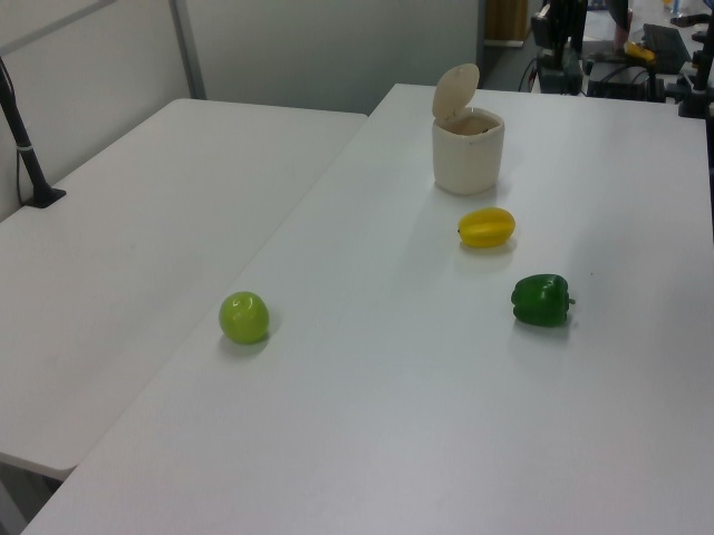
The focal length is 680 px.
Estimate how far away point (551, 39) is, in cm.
106.0
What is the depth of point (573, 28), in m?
1.100
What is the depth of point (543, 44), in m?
1.070
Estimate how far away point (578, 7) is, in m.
1.093
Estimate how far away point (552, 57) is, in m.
1.096
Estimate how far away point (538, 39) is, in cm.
106.9
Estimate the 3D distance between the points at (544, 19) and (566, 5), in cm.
4.8
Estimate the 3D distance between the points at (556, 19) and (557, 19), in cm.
0.3
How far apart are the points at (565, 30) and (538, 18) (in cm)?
7.6
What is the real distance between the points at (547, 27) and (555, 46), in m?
0.051
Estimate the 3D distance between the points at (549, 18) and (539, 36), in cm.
3.0
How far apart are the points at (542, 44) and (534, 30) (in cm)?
3.1
